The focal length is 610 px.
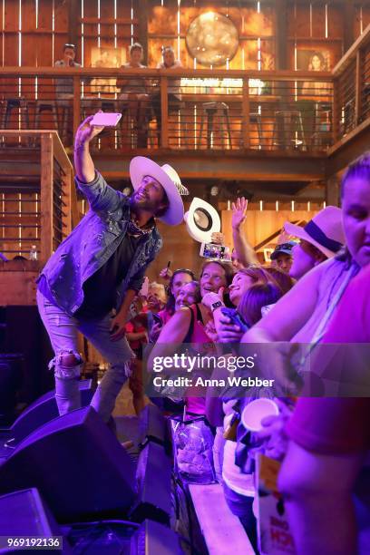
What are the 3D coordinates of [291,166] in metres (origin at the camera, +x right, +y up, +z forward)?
(1.37, 1.43, 7.88)

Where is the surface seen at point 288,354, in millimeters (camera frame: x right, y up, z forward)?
(157, -116, 925)

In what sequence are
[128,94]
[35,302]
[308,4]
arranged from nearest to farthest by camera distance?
1. [35,302]
2. [128,94]
3. [308,4]

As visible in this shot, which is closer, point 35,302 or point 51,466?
point 51,466

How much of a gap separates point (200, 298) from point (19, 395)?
3278mm

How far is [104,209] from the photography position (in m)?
2.85

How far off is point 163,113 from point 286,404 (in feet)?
24.1

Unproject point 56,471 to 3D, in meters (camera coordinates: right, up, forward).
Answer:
(-0.45, -0.68, 2.14)

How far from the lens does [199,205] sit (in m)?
3.17

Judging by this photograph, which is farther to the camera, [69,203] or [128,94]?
[128,94]

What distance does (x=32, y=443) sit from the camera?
82.8 inches

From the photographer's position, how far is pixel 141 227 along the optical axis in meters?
2.99

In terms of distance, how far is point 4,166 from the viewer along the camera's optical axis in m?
7.24

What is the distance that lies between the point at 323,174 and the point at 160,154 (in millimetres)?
2106

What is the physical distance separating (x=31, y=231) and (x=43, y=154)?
5.31 m

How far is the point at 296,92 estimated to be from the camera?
1051 cm

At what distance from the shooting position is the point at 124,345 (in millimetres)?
3055

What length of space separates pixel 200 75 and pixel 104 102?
154 cm

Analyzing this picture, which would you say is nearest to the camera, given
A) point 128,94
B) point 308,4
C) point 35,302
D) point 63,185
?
point 35,302

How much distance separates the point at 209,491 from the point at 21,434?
164cm

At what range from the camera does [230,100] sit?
873cm

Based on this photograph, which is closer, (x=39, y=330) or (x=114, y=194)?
(x=114, y=194)

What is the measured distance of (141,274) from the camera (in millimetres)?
3119
